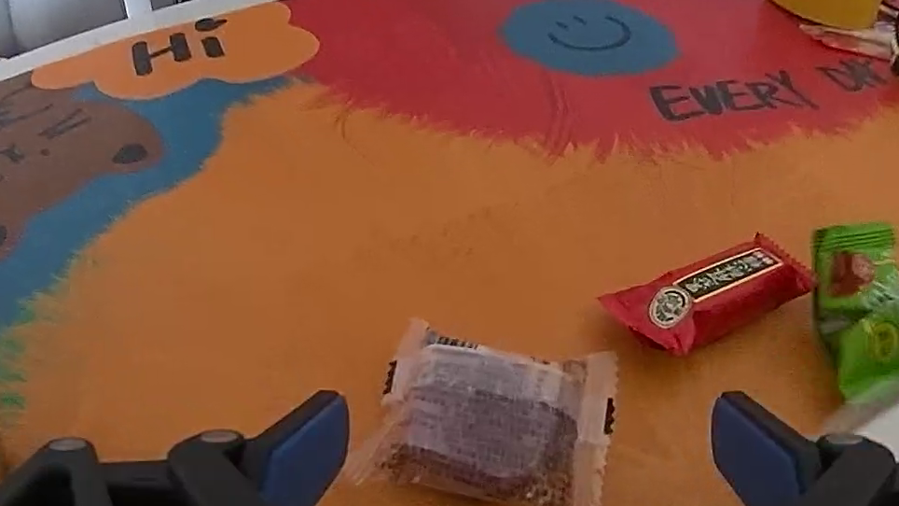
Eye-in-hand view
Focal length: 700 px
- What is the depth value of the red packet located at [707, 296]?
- 0.209 m.
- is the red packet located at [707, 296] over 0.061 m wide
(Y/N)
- N.
